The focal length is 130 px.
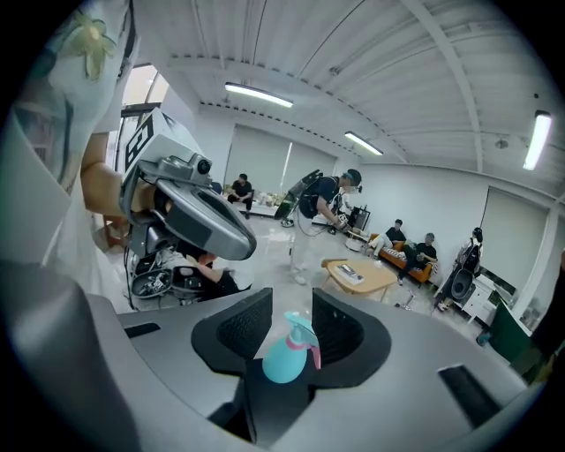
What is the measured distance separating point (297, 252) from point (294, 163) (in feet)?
10.310

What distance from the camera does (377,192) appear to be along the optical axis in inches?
139.63

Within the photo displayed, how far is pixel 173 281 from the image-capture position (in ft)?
2.968

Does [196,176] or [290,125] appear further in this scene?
[290,125]

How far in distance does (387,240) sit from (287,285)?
261.2 cm

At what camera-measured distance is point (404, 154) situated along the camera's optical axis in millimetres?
2460

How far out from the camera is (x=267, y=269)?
172.0 centimetres

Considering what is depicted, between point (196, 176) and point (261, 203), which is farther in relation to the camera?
point (261, 203)

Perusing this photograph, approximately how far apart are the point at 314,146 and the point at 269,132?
1389 mm

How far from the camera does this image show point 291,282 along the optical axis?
5.174ft

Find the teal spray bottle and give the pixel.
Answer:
(282, 360)

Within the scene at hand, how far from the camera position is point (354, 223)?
3.882 m

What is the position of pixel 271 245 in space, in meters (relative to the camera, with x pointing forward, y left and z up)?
(2.377, 0.299, -0.390)

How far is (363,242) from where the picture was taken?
300.0 centimetres

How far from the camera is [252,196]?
3529 millimetres

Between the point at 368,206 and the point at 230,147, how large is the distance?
173.16 inches

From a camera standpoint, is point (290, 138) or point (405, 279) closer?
point (405, 279)

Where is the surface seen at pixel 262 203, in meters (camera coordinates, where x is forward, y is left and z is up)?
(3.887, 0.753, 0.619)
